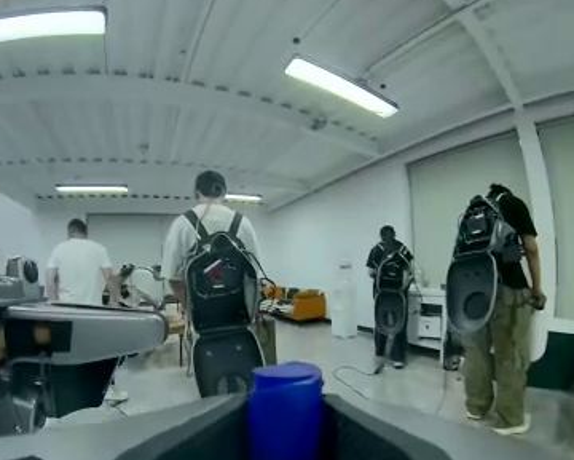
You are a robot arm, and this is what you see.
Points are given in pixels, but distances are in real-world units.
### Give an estimate of the distance between point (378, 222) and point (153, 401). Reply in plain English.
The segment joining point (378, 222) and point (153, 401) has a length of 13.0ft.

### Is point (314, 336) out past 6.6ft from the camera? Answer yes or no.
yes

### Verify: point (157, 163) has smaller depth from the camera than point (153, 401). Answer yes or no.
no

### Along the viewing direction, how far away is point (378, 222)? Reply in plain English.
Relative to the camera, point (378, 222) sits at a depth of 13.0ft.

